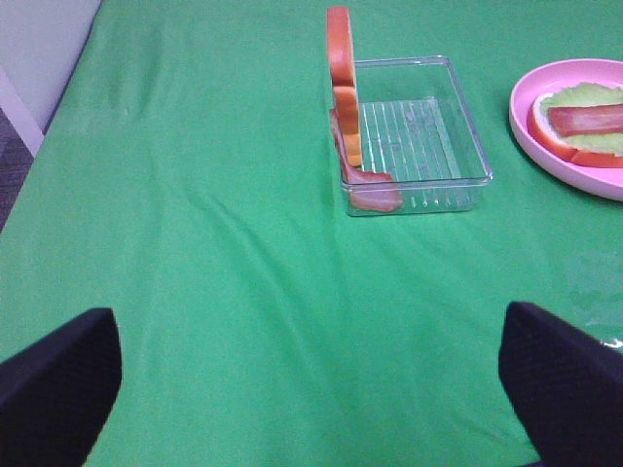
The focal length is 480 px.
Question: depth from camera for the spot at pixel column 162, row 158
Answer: About 518 mm

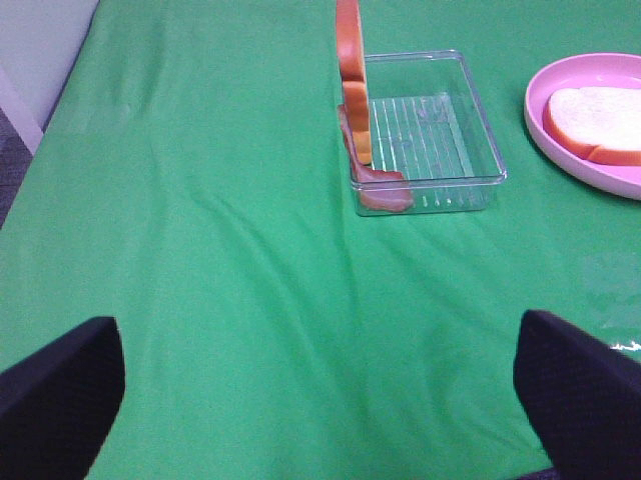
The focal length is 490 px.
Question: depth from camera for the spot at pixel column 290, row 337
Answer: About 383 mm

